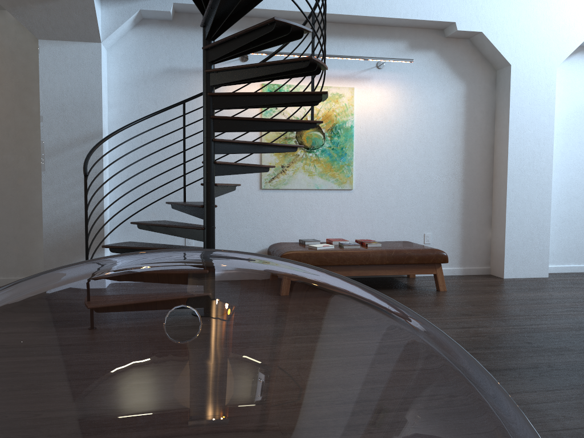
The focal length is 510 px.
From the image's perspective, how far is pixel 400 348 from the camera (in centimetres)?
49

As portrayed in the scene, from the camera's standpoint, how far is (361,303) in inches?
20.7

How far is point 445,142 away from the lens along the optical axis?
620cm

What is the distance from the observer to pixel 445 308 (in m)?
4.57

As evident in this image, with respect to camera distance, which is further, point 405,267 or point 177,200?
point 177,200

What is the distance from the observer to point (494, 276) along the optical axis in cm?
627

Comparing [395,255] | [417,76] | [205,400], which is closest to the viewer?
[205,400]

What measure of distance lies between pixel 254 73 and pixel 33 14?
2488mm

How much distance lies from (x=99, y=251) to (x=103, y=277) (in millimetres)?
5114

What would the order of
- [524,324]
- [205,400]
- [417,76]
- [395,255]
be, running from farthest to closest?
[417,76] > [395,255] > [524,324] > [205,400]

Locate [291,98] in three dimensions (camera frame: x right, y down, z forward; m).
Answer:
(-0.01, -0.99, 4.15)

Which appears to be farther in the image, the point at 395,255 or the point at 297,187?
the point at 297,187

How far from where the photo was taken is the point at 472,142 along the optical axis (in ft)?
20.5

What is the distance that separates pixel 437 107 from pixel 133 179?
3682 mm

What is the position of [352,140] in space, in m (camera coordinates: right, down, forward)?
(0.71, -0.93, 5.98)

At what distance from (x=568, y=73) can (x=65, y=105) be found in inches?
236

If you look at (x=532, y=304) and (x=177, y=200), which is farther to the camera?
(x=177, y=200)

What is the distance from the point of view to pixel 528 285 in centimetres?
570

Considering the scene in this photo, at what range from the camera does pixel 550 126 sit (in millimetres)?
6100

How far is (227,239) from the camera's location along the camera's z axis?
19.1 ft

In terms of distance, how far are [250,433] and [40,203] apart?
5602 mm

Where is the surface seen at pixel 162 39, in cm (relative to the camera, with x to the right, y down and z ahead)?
(-142, -197, 555)

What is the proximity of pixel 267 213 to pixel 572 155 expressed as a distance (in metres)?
4.03
